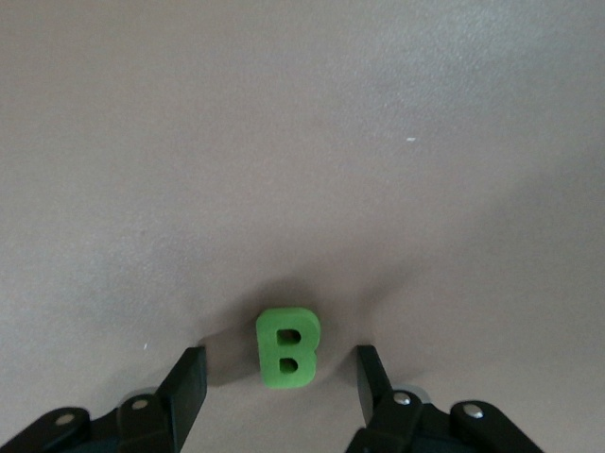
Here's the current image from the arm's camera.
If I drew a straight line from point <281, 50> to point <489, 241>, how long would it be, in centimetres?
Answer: 10.9 cm or so.
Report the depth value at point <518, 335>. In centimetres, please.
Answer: 14.7 cm or so.
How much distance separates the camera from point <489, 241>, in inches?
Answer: The depth is 5.6 in.
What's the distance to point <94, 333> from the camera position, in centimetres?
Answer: Roughly 15.6 cm.
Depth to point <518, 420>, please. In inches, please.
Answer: I'd say 5.9 in.
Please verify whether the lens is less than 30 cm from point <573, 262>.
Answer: Yes.
